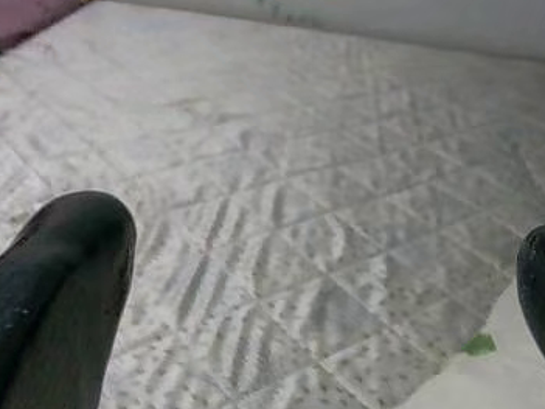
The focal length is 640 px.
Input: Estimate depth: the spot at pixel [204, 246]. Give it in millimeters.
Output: 720 millimeters
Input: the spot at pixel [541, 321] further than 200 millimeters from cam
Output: no
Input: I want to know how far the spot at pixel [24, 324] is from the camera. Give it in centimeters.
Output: 6.6 centimeters
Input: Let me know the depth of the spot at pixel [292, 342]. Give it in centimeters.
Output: 60.5 centimeters
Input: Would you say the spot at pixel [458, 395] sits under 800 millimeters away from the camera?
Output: yes
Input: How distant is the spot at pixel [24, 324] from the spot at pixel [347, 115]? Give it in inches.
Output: 40.2 inches
